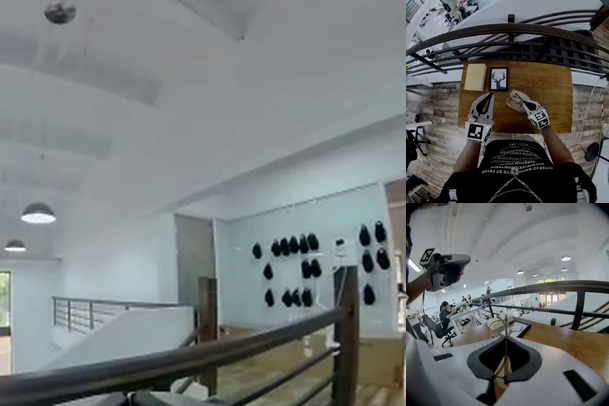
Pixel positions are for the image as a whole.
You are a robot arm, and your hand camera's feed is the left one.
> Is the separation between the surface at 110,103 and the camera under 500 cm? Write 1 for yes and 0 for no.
1
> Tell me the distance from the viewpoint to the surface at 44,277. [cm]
549.5 cm
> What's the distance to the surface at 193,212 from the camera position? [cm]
443.9 cm
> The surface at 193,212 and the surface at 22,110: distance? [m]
3.014 m
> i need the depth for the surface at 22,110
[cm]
329.5 cm
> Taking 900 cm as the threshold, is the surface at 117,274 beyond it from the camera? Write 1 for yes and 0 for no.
0
